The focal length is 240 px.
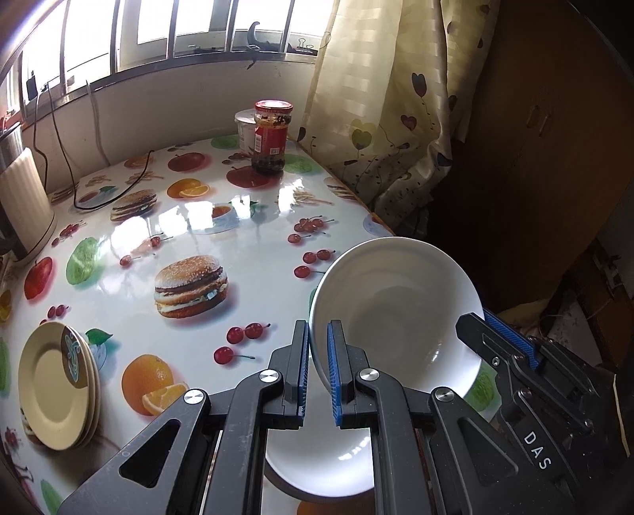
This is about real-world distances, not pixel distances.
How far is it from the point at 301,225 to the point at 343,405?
309 millimetres

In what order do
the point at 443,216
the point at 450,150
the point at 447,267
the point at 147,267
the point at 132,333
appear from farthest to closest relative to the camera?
the point at 443,216
the point at 450,150
the point at 147,267
the point at 132,333
the point at 447,267

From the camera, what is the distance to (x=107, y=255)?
25.5cm

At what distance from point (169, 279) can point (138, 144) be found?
16.84 inches

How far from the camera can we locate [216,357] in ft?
0.715

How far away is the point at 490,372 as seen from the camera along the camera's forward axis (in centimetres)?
25.0

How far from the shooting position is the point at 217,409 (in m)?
0.064

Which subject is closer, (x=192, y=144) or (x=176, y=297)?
(x=176, y=297)

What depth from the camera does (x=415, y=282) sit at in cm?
15.9

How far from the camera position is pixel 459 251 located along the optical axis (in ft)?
2.980

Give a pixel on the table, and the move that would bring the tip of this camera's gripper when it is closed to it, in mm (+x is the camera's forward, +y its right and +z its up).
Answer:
(246, 246), offset (184, -91, 61)

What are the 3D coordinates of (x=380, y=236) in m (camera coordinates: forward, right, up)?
(0.371, 0.102, 0.046)

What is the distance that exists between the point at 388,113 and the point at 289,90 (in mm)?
270

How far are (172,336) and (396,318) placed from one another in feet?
0.719

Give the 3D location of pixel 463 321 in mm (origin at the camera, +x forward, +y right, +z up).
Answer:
(130, 93, -35)

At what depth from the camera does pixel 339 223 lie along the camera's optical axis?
1.228 ft

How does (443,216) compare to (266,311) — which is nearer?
(266,311)

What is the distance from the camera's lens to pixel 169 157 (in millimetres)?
432

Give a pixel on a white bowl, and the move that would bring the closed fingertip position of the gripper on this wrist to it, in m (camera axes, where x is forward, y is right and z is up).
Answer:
(396, 313), offset (0.030, 0.057, 0.002)
